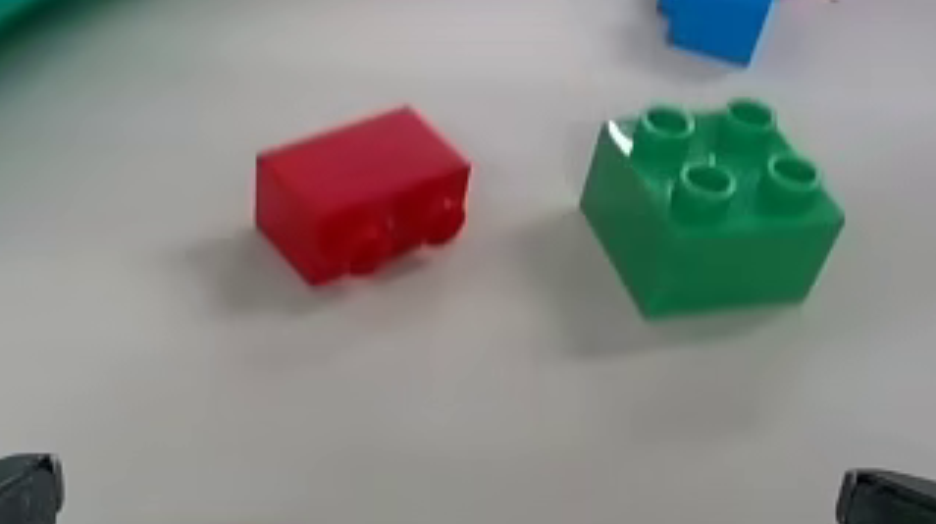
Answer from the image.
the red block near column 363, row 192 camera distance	19 cm
